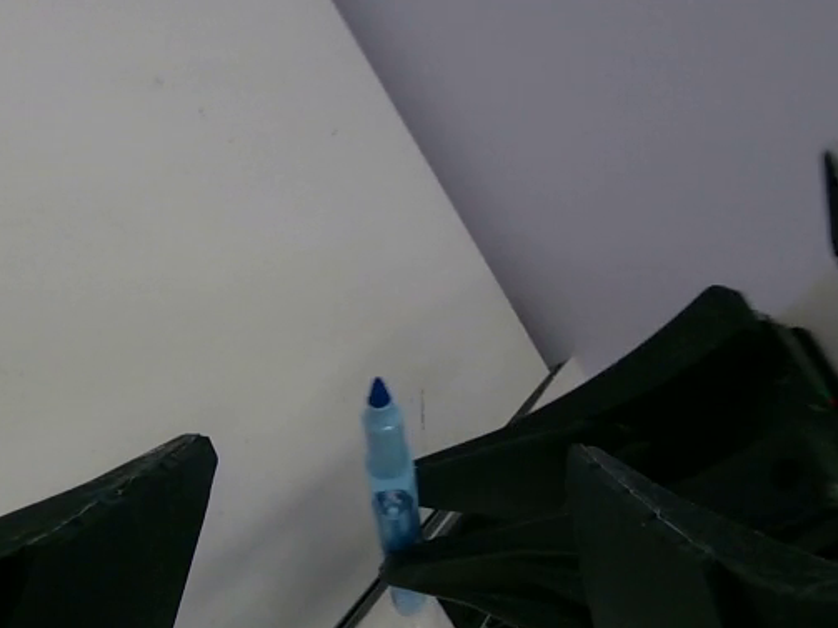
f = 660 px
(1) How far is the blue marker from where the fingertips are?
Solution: The gap from the gripper tips to the blue marker is around 3.3 centimeters.
